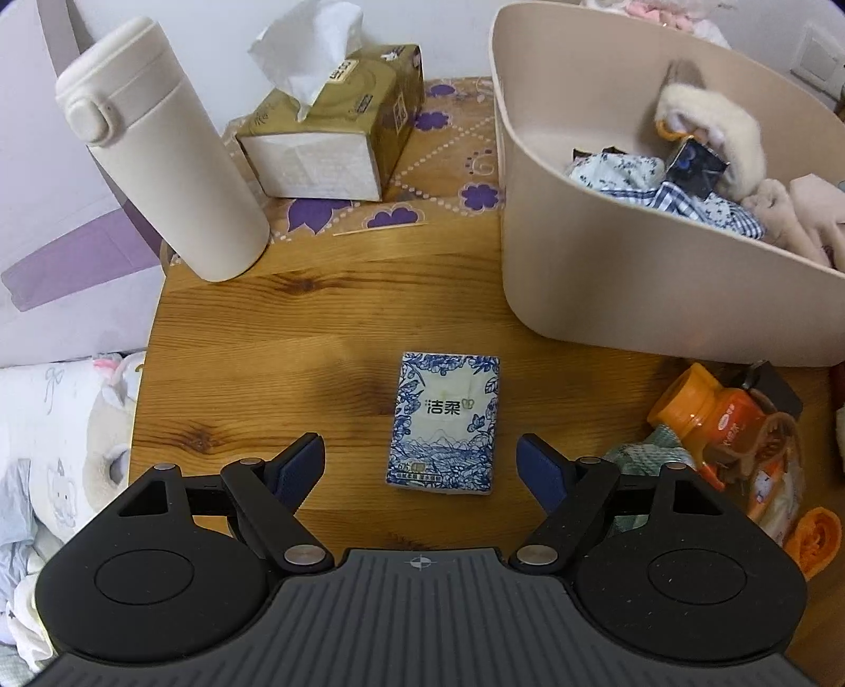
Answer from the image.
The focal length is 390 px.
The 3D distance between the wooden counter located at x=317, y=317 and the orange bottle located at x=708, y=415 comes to 21.7 centimetres.
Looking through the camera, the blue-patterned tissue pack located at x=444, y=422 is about 17.2 centimetres away.
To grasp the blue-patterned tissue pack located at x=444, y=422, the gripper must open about 4.6 centimetres.
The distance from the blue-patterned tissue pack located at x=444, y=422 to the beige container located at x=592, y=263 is 9.2 centimetres.
